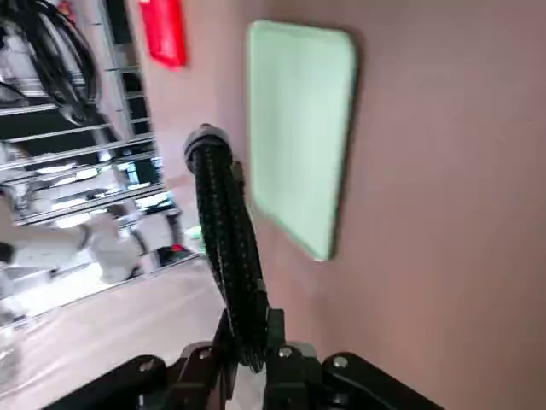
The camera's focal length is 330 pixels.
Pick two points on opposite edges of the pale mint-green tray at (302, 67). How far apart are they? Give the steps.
True size: about 38.1 cm
Opposite edges: (290, 236), (303, 27)
Size in pixels = sqrt((303 - 290)^2 + (236 - 27)^2) = 209 px
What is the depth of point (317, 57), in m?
0.464
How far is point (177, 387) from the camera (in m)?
0.086
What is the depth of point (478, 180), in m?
0.327
